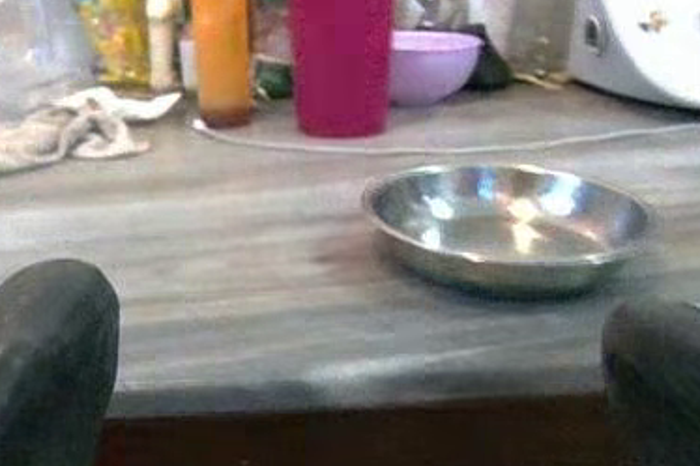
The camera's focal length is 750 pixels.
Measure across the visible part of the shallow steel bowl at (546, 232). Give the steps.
Real span ≈ 14.0 cm
Endpoints: (375, 232), (648, 232)
Apparent span = 648 − 375 = 273 px
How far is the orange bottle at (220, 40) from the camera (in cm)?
68.6
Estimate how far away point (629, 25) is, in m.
0.695
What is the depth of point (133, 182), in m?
0.560
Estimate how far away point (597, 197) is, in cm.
42.9
